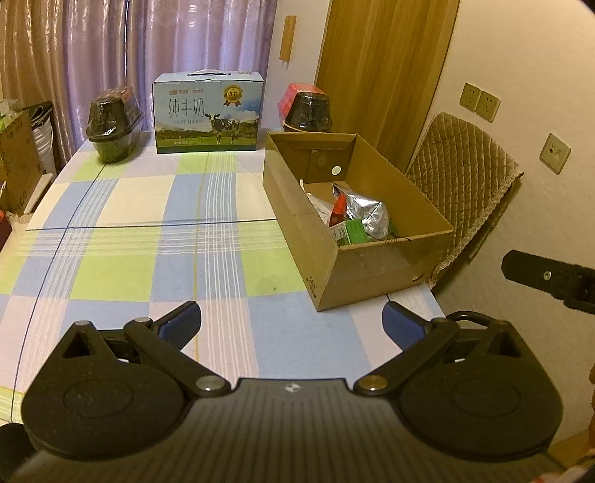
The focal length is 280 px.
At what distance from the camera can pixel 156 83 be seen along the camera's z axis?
53.1 centimetres

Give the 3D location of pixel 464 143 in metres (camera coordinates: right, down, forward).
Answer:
(0.571, -0.308, 0.762)

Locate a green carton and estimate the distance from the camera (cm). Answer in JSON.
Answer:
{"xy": [351, 229], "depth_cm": 35.4}

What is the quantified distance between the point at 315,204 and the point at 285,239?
10.1 cm

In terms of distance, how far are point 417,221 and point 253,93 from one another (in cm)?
48.3

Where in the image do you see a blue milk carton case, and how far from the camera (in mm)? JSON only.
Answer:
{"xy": [207, 112], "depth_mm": 621}

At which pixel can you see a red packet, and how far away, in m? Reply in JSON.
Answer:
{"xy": [338, 211], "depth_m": 0.454}

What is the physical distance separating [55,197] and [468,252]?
1248 millimetres

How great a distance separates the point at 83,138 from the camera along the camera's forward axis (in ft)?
4.281

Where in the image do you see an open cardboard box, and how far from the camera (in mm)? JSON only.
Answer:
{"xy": [372, 267], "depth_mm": 356}

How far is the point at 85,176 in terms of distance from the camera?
1.806ft

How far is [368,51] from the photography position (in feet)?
2.436

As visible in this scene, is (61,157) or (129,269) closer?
(129,269)

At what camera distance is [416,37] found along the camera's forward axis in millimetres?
723

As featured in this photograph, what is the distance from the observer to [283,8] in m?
1.018

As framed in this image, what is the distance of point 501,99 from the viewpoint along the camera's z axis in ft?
2.032

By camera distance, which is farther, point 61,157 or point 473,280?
point 61,157

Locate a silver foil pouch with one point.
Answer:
(366, 215)

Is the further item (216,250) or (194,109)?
(194,109)

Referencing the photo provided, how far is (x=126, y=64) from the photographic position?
111.6 cm

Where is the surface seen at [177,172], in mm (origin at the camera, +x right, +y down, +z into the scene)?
(-276, -151, 610)

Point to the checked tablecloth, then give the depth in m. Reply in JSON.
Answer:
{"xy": [149, 237], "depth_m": 0.451}

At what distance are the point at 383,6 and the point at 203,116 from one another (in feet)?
2.220
